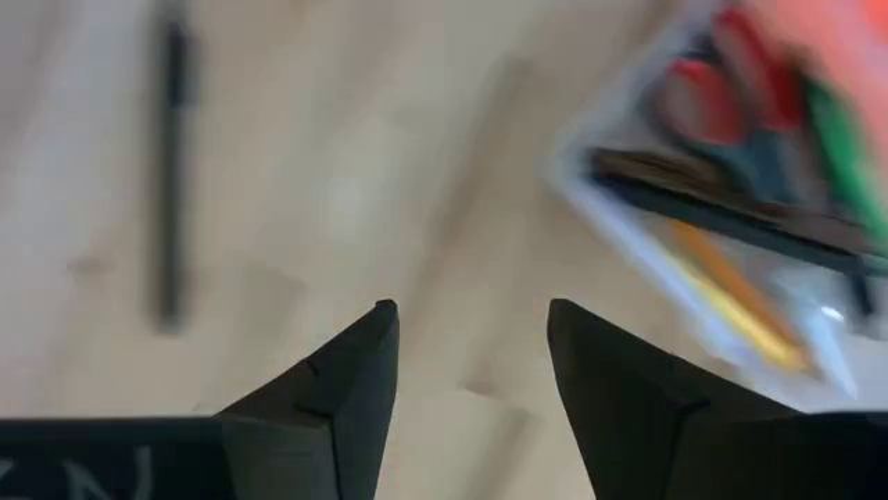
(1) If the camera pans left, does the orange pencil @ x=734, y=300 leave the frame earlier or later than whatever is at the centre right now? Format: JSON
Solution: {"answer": "earlier"}
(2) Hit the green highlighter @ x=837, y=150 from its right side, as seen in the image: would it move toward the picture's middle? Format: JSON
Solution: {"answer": "yes"}
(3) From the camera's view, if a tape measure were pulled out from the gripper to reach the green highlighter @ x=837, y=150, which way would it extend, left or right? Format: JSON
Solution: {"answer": "right"}
